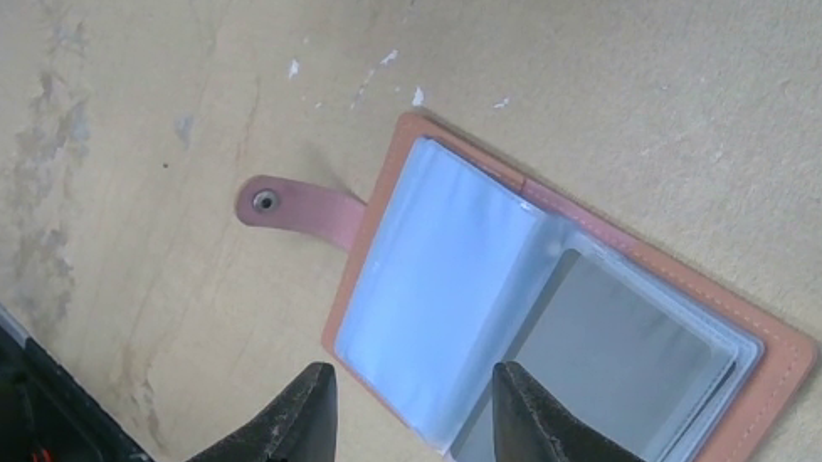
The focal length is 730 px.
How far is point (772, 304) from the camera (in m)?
0.197
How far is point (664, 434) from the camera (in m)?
0.210
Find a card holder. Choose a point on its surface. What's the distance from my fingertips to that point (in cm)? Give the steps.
Where the fingertips would meet: pixel (412, 376), depth ≈ 15.0 cm
Card holder: pixel (493, 276), depth ≈ 24.2 cm
Forward = object depth − fingertip depth = 24.2 − 15.0 = 9.2 cm
Right of the fingertips ≈ 2.6 cm
Down from the fingertips ≈ -2.4 cm
Distance = √(forward² + right² + down²) = √(9.2² + 2.6² + (-2.4)²) = 9.9 cm
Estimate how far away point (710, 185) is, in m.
0.205
